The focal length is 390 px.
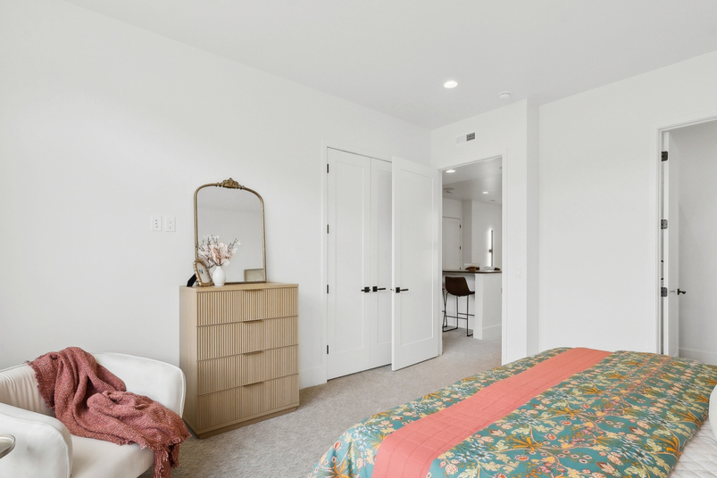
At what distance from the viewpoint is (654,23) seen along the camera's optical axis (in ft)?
8.53

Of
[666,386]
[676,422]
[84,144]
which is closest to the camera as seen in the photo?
[676,422]

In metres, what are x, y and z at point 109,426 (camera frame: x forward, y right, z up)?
(1.65, -1.09, -0.82)

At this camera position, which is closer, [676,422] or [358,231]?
[676,422]

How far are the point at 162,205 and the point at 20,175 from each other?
29.4 inches

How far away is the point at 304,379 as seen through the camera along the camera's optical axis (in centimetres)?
336

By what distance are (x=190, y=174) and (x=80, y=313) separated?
1151 mm

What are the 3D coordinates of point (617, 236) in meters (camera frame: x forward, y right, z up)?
(3.36, 2.23, 0.01)

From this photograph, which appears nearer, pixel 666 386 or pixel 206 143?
pixel 666 386

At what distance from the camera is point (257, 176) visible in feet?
10.5

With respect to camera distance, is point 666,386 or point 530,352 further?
point 530,352

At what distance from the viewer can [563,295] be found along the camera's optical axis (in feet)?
12.0

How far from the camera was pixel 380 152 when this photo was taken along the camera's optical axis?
4127 millimetres

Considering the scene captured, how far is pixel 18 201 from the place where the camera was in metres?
2.18

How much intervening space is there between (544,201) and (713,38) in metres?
1.61

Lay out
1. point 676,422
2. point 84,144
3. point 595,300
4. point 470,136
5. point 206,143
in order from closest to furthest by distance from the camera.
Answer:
point 676,422 → point 84,144 → point 206,143 → point 595,300 → point 470,136

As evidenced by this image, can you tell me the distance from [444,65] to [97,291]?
2963 millimetres

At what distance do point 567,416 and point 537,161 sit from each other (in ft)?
10.3

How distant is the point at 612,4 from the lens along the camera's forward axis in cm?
240

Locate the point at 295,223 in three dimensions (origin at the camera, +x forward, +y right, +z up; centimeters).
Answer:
(340, -55, 13)

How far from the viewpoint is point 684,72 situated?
307 cm

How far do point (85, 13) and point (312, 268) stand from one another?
2.33m

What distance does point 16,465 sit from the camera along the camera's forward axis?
1286 mm
